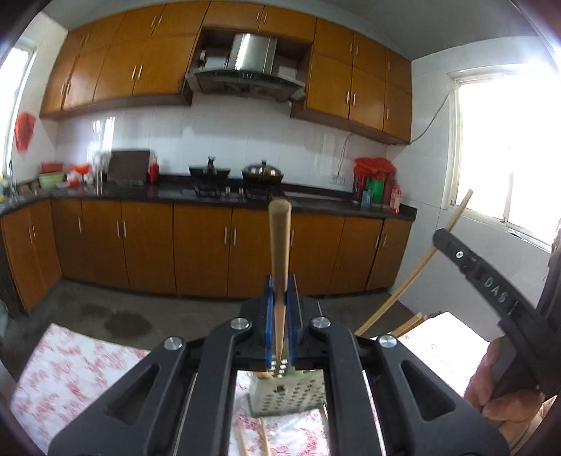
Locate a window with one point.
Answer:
(508, 147)

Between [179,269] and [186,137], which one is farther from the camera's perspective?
[186,137]

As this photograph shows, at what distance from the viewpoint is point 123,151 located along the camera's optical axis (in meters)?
1.405

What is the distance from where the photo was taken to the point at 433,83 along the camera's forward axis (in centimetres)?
122.5

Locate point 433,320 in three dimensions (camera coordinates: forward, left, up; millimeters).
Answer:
(532, -512, -302)

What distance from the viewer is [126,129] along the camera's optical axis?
1402mm

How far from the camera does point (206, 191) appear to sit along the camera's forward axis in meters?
1.383

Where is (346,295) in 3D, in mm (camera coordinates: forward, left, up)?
(1766, -594, -579)

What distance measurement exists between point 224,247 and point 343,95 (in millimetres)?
1438

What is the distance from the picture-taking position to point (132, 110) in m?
1.362

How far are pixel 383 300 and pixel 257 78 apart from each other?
204.9 cm

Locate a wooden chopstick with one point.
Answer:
[279, 246]

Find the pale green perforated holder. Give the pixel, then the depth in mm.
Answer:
(288, 393), 223 mm

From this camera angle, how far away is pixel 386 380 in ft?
0.166

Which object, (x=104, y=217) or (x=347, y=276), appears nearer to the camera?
(x=104, y=217)

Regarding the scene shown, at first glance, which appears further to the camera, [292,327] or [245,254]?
[245,254]

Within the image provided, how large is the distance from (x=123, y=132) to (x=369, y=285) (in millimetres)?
2577

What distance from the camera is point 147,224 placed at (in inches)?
46.05

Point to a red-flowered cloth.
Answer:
(70, 368)

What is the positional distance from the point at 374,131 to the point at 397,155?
0.446 metres

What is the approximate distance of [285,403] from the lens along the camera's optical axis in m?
0.237
